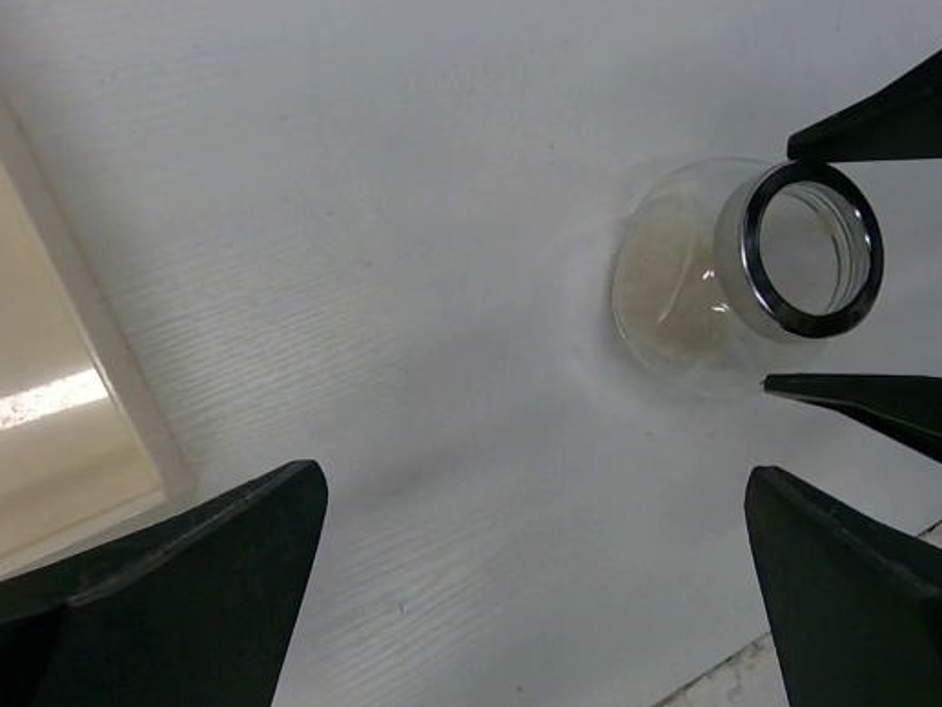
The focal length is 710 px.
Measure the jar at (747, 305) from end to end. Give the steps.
Physical size: about 12.2 cm
Edges: (747, 161), (747, 392)
Apparent size = 392 - 161 = 231 px
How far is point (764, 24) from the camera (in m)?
0.388
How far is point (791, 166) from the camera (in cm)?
25.9
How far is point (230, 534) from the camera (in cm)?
11.1
